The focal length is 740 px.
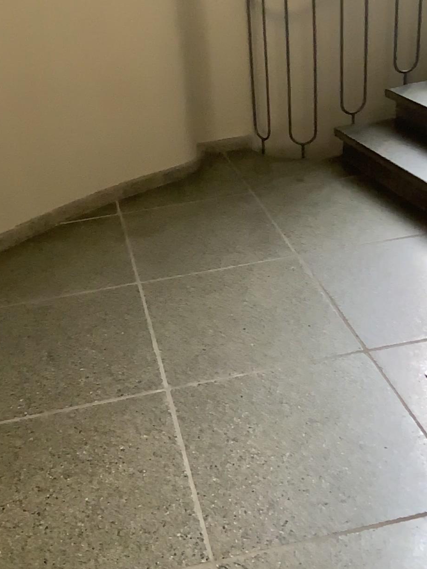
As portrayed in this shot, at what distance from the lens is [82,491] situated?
2.03 meters

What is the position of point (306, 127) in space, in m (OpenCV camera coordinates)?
(0.54, -0.92, 4.33)

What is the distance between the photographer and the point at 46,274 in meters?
3.14

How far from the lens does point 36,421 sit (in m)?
2.30

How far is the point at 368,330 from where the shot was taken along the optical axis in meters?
2.60

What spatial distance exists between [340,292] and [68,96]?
160cm

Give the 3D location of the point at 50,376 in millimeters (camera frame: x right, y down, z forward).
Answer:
(-548, 308, 2505)

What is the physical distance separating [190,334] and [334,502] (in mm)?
912

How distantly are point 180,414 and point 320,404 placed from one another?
16.8 inches

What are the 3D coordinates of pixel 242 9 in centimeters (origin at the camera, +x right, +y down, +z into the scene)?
(16, -149, 396)

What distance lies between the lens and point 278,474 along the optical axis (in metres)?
2.04

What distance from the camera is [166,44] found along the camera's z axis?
3.66 metres

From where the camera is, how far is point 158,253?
127 inches

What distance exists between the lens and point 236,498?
77.7 inches

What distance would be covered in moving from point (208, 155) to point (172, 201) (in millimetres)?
612

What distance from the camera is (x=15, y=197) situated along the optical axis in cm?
340

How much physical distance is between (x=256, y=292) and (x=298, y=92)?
1.80 meters

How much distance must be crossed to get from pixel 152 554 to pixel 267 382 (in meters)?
0.73
